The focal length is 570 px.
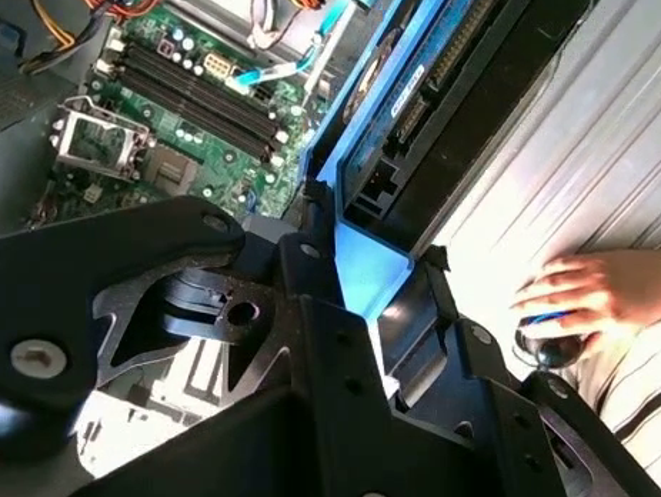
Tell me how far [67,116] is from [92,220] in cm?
40.4

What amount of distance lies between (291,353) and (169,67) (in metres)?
0.41

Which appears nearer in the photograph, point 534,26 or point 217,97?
point 534,26

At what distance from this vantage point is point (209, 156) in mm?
487

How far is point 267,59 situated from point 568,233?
1.035 ft

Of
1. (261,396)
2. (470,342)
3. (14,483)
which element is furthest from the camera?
(470,342)

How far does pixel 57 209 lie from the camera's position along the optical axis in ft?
1.68

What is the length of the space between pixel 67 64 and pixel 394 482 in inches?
19.24

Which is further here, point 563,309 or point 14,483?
point 563,309

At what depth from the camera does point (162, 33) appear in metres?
0.44

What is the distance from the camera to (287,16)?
44.4 centimetres

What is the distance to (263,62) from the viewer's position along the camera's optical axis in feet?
1.50

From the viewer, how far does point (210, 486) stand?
63 millimetres

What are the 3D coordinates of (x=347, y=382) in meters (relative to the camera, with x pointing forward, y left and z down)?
(0.081, -0.002, 0.019)

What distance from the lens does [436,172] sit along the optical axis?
0.465 feet

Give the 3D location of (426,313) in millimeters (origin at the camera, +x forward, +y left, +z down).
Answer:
(133, -23, 16)

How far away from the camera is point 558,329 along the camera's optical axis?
1.697 ft

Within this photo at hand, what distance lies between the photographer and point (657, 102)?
1.544 feet

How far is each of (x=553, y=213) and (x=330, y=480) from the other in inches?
19.94

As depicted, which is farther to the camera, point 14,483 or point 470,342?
point 470,342

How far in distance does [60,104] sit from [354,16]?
0.26 m

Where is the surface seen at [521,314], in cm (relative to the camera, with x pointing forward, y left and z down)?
(54.9, -18.8, 6.5)

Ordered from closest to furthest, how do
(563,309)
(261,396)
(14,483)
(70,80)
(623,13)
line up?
(14,483)
(261,396)
(623,13)
(70,80)
(563,309)
